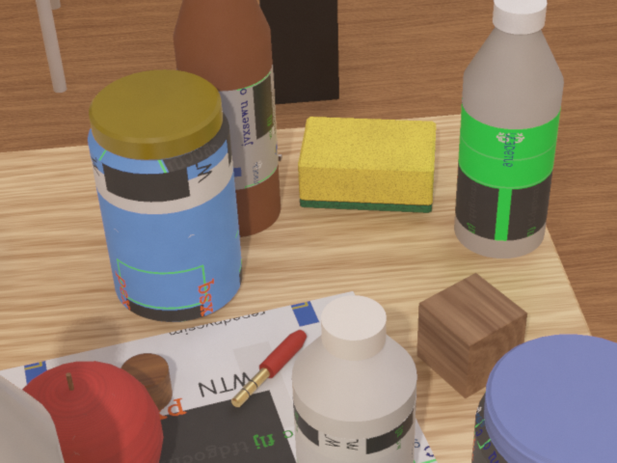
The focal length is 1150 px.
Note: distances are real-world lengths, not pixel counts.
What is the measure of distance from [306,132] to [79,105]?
66.50 inches

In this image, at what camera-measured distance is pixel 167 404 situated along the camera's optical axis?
0.65 meters

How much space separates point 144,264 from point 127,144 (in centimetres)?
8.4

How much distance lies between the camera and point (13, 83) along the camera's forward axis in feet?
8.15

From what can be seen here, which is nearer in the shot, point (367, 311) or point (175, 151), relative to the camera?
point (367, 311)

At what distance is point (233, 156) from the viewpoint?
2.394ft

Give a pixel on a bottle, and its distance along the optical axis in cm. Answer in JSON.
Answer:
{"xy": [508, 135], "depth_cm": 68.6}

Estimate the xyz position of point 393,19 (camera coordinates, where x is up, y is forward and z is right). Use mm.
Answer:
(487, 2648, 196)

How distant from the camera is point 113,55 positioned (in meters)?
2.56

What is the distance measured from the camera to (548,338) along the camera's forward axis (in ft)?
1.58

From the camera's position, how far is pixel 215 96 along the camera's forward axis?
65.2 centimetres

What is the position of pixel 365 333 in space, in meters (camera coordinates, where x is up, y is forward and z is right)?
(-0.046, 0.521, 0.026)

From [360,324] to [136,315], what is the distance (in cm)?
23.0

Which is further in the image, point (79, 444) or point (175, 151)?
point (175, 151)

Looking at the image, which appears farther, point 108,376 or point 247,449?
point 247,449

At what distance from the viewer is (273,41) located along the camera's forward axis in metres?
2.29

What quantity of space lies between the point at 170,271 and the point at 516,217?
0.722ft

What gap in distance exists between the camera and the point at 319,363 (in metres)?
0.54
